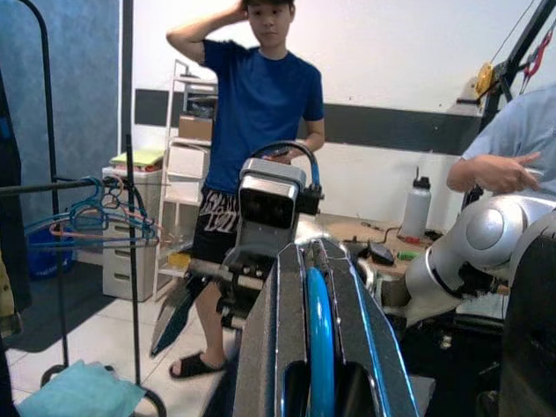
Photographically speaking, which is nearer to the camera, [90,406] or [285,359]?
[285,359]

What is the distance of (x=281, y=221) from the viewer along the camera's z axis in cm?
25.8

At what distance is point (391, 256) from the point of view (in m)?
1.02

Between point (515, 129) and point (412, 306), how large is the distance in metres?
0.82

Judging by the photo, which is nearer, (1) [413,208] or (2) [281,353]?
(2) [281,353]

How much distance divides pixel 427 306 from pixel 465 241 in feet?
0.30

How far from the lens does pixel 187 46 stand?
3.501 ft

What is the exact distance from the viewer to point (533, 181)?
85.0 centimetres

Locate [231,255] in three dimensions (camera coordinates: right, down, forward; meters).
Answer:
(-0.034, 0.035, 0.267)

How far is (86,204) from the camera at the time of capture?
2.885 feet

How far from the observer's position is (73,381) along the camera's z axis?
983 mm

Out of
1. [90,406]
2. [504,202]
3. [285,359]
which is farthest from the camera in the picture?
[90,406]

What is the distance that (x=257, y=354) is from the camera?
70mm

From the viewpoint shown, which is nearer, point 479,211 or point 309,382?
point 309,382

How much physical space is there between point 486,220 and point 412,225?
96.1 cm

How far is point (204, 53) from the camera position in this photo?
1.09 metres

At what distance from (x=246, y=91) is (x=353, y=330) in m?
1.12

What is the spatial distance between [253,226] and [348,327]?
19.9cm

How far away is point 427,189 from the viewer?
1235 millimetres

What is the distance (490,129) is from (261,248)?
3.249 feet

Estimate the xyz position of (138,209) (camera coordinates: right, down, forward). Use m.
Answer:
(-0.371, 0.004, 0.952)

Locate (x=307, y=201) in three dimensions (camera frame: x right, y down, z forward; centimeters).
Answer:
(2.2, -0.5, 26.4)

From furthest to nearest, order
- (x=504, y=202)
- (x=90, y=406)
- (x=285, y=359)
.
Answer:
(x=90, y=406), (x=504, y=202), (x=285, y=359)
